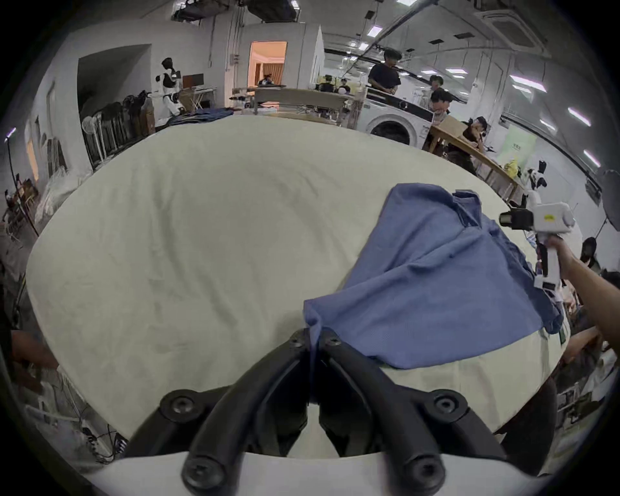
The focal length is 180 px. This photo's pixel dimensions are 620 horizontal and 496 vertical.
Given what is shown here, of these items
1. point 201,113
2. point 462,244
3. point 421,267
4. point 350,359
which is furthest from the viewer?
point 201,113

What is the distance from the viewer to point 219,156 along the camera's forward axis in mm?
350

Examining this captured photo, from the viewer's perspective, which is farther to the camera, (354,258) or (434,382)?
(354,258)

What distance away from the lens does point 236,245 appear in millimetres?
197

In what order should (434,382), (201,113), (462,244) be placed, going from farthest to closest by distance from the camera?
(201,113) → (462,244) → (434,382)

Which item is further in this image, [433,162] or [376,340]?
[433,162]

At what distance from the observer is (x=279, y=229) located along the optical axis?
0.224 metres

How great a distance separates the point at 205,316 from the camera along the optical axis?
0.458ft

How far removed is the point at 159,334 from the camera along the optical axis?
0.384 ft

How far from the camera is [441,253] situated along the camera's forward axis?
0.209 meters

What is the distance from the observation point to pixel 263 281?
0.174 metres

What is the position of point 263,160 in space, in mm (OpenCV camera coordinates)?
(-101, -188, 355)

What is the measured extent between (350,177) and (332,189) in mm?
82

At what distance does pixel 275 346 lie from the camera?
0.447 feet

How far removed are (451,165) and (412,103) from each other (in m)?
0.614

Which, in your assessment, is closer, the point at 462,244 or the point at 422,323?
the point at 422,323

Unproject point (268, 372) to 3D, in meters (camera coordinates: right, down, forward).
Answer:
(-0.021, 0.062, 0.078)

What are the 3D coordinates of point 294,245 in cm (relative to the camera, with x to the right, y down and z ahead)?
(-1.9, -0.3, 21.0)

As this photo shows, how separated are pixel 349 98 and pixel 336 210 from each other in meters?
1.323

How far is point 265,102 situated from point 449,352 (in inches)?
70.12

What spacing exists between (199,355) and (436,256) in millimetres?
281

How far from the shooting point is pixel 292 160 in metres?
0.373

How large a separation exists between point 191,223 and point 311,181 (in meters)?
0.210
